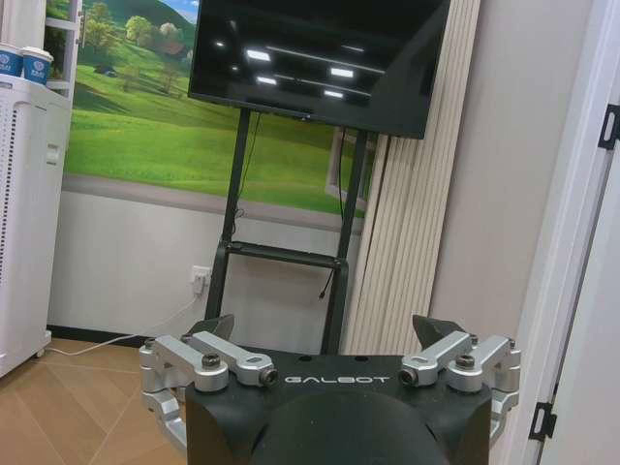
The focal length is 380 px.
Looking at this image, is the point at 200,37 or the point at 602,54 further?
the point at 200,37

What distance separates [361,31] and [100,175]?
1285 millimetres

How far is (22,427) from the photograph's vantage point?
1.170 m

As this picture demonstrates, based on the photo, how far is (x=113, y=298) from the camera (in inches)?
69.98

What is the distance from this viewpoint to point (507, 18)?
153.8 cm

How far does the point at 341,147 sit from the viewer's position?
1.797 metres

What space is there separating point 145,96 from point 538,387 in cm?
187.5

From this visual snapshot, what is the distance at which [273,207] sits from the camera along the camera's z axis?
180.1 centimetres

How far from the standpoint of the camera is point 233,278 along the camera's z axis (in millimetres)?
1822

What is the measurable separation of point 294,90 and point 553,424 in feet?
4.812

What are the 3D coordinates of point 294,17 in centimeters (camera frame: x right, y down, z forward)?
(-4.0, -84.8, 146.6)

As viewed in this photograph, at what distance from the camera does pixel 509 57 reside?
1488 mm

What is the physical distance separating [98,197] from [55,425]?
94.5cm

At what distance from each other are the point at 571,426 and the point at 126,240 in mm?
1844

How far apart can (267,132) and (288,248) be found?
21.77 inches

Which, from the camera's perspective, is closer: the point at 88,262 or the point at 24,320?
the point at 24,320

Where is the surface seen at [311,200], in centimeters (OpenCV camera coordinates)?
(2.9, -17.0, 181.4)

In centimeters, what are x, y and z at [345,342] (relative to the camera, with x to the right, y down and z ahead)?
(18.6, 49.6, 176.3)

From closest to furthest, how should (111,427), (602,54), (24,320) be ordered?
(602,54) < (111,427) < (24,320)

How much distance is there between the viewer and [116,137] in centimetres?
168.9

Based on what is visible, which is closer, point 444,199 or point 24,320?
point 24,320

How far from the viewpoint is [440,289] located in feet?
5.701

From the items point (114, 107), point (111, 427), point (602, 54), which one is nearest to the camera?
point (602, 54)
